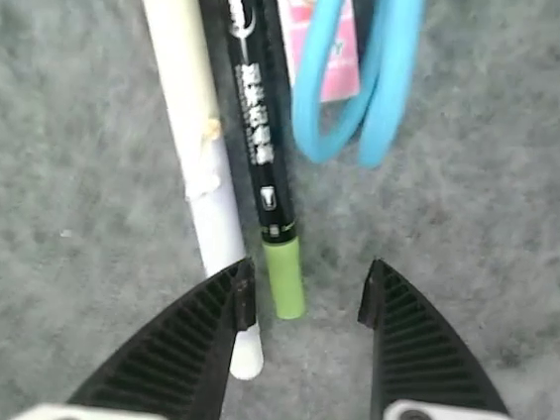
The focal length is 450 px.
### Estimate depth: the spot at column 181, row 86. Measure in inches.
4.4 in

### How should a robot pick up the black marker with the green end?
Grip it gently across its narrow width near the middle of the barrel, so that it doesn't tip or slip.

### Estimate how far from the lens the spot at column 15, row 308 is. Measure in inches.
5.7 in

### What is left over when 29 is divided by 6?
The remainder is 5, since 6 times 4 is 24.

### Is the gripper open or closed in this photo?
The gripper is open, with a clear gap between its two fingers.

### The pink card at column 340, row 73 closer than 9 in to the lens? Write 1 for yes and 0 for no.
1

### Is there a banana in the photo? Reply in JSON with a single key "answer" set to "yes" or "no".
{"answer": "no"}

